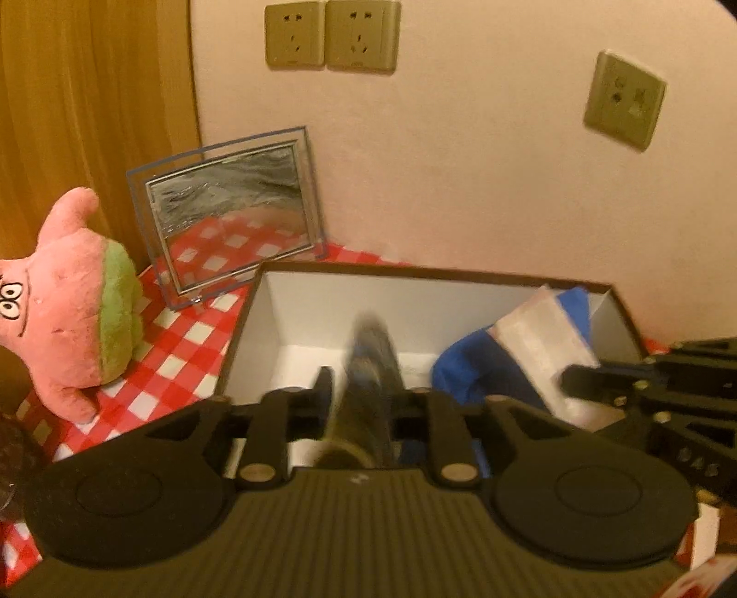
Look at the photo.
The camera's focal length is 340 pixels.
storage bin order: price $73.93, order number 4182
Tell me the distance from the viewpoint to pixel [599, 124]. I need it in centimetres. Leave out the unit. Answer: 25.9
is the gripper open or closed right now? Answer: it looks mostly closed, with its jaws close together in the middle.
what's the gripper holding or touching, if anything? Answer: it's hard to say, there's just a blurry dark grey shape between the jaws that could be an object or the fingertips.
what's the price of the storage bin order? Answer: $73.93
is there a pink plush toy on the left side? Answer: yes, there's a pink plush with a green lower part on the left.
